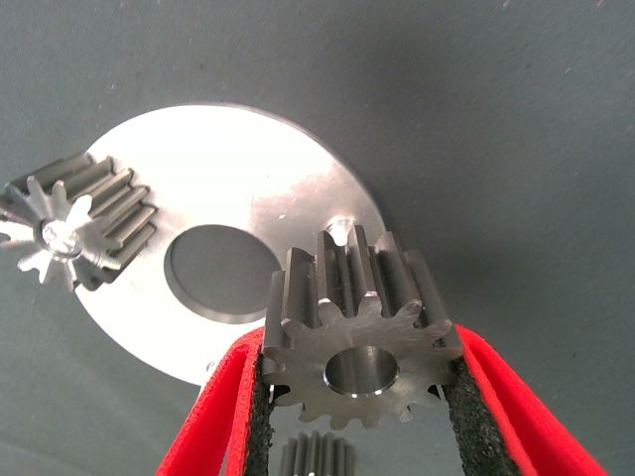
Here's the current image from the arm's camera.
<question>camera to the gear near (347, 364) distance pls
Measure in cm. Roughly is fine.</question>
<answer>9 cm</answer>
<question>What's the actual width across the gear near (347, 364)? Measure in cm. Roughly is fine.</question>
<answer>4 cm</answer>
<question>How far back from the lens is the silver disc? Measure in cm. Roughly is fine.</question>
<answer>14 cm</answer>
